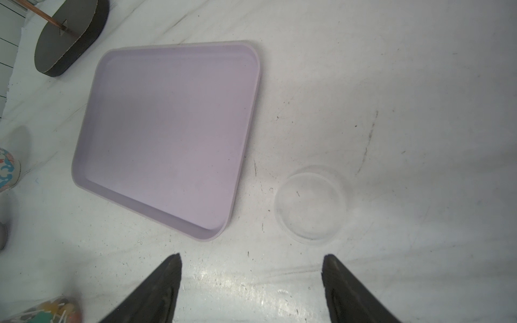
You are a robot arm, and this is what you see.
is the lilac tray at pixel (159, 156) more right than the gripper fingers
Return JSON.
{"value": false}
How far must you still advance to be level with the lilac tray? (Unit: centimetres) No need to be exact. Return JSON.
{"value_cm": 17}
